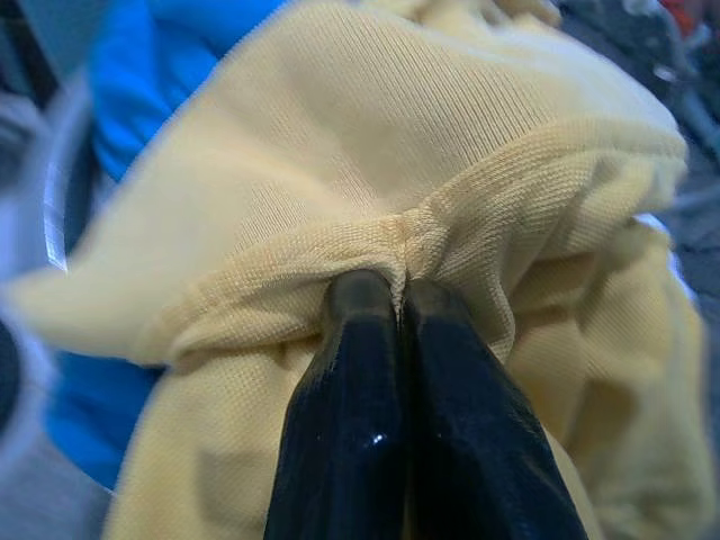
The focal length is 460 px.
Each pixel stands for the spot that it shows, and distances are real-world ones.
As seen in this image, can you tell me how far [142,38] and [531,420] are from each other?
18.4 cm

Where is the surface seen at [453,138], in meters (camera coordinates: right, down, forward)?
(0.019, -0.027, 0.094)

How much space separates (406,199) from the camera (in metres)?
0.102

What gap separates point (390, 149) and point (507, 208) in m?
0.032

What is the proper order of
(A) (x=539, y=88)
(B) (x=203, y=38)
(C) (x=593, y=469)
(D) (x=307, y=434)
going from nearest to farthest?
1. (D) (x=307, y=434)
2. (A) (x=539, y=88)
3. (C) (x=593, y=469)
4. (B) (x=203, y=38)

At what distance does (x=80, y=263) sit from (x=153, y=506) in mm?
73

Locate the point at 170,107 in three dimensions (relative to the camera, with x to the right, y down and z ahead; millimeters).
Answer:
(-67, -56, 156)

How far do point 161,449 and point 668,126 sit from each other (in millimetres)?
141

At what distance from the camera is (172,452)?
0.091 m

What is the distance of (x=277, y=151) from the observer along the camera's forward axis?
0.394 ft

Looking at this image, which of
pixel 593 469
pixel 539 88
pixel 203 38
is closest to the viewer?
pixel 539 88

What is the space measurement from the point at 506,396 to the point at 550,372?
5.2 cm

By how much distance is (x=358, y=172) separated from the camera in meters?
0.110

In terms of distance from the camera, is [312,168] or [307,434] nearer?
[307,434]

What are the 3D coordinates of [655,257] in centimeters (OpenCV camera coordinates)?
(7.1, -0.3, 11.0)

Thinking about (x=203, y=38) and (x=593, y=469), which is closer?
(x=593, y=469)

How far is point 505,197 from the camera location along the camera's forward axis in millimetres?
86

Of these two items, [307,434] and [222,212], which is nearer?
[307,434]

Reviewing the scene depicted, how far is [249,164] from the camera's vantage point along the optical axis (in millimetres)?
119

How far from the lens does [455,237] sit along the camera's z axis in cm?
9.3

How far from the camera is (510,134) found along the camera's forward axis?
0.290 feet

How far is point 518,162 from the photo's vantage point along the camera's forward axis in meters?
0.086
